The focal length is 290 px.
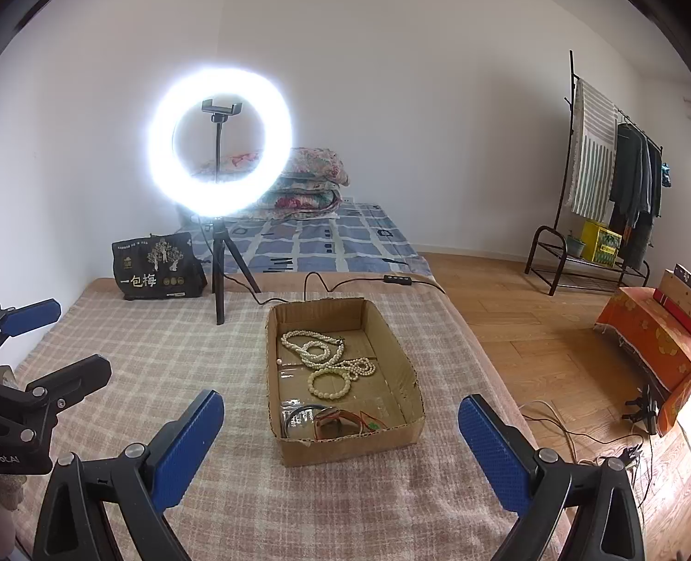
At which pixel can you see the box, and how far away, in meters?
(340, 445), 0.250 meters

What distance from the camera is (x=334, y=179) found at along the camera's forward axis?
1178 mm

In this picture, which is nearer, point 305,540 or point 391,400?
point 305,540

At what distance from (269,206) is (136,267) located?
29.90 inches

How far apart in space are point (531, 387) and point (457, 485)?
30.36 inches

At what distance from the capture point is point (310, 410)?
333 mm

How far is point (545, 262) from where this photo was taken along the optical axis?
1859 millimetres

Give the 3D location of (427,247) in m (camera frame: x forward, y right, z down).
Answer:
(1.882, 0.554, -0.228)

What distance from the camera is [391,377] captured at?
37.8 cm

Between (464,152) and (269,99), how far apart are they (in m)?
1.60

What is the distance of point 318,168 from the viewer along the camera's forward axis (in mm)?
1119

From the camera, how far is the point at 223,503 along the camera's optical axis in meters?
0.21

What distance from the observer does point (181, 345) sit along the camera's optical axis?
17.02 inches

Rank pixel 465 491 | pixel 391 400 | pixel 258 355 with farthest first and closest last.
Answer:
1. pixel 258 355
2. pixel 391 400
3. pixel 465 491

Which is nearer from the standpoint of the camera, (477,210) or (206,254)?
(206,254)

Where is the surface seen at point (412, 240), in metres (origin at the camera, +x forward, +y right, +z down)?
(1.857, 0.448, -0.274)

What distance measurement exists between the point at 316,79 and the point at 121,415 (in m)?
1.76

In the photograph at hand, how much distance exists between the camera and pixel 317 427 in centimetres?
29.4
